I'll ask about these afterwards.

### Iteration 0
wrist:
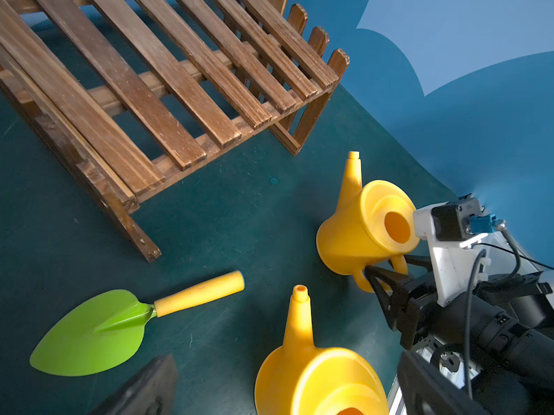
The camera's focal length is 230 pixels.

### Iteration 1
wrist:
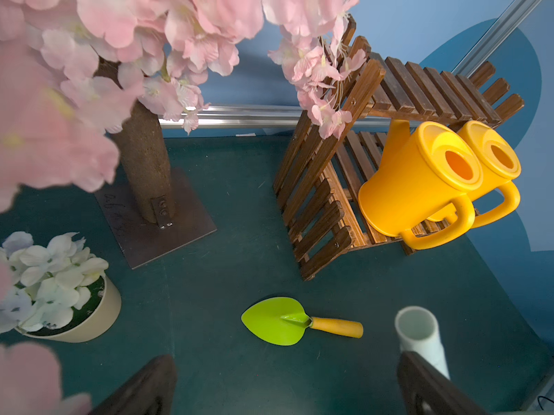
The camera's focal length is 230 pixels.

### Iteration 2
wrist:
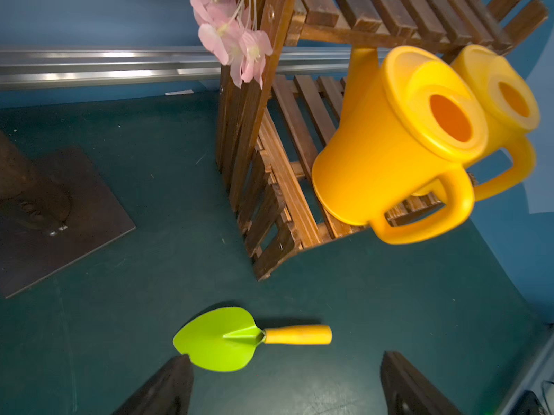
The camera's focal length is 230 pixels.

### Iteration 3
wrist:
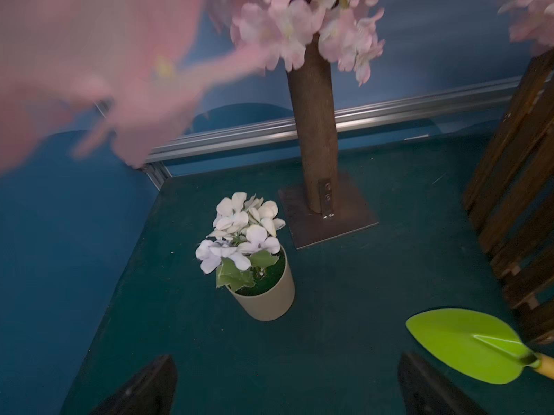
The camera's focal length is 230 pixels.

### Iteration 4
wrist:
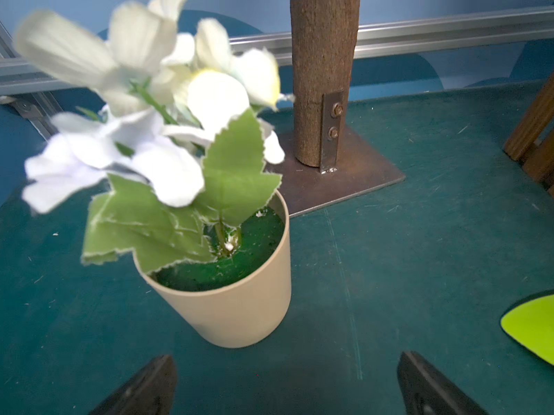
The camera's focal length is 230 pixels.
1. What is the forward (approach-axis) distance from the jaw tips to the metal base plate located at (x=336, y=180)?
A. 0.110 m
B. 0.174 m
B. 0.174 m
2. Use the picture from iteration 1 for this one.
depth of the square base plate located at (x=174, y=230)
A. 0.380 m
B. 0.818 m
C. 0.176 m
A. 0.380 m
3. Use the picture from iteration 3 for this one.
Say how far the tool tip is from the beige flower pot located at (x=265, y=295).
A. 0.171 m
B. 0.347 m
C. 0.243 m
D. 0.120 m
A. 0.171 m
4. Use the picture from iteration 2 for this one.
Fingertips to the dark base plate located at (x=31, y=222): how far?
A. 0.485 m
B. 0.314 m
B. 0.314 m
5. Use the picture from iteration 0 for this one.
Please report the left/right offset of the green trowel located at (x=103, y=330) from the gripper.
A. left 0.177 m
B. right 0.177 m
A. left 0.177 m
